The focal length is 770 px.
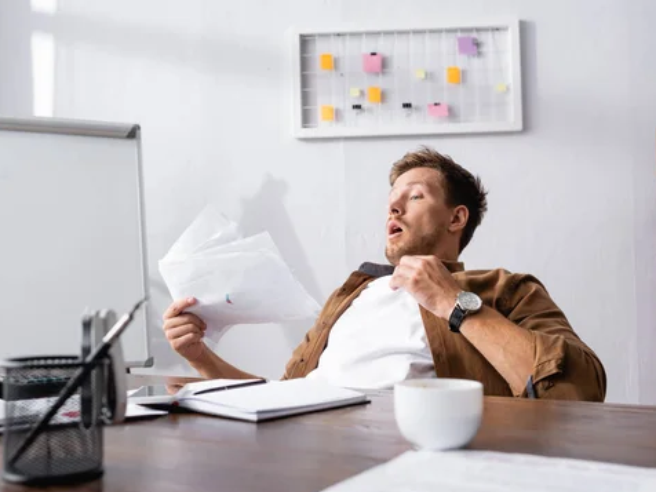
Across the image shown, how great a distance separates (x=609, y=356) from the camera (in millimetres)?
2775

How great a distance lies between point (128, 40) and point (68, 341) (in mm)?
1293

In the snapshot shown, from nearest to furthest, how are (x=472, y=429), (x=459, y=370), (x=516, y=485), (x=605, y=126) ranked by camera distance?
(x=516, y=485) < (x=472, y=429) < (x=459, y=370) < (x=605, y=126)

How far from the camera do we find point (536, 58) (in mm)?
2851

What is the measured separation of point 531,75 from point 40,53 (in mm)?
1964

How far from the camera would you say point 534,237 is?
9.28ft

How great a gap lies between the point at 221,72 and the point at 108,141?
2.00 ft

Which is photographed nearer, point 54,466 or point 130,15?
point 54,466

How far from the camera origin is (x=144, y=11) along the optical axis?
3.10m

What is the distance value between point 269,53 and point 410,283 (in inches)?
65.3

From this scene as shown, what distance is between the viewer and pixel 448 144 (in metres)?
2.87

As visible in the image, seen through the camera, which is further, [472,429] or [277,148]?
[277,148]

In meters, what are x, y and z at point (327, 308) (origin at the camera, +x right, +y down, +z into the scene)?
(0.00, 0.15, 1.93)

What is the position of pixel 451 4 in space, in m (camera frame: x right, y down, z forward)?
(0.46, -0.90, 2.91)

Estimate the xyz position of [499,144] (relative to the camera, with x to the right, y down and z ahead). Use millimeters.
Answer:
(629, -374, 2846)

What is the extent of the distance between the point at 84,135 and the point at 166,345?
87cm

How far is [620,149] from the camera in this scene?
2.81 meters

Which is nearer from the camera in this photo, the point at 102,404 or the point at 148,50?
the point at 102,404

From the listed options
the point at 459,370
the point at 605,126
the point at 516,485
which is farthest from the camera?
the point at 605,126

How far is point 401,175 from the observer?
81.6 inches

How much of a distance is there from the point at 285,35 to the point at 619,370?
175 cm

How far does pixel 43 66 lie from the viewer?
10.4 ft

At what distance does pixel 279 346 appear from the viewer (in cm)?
294
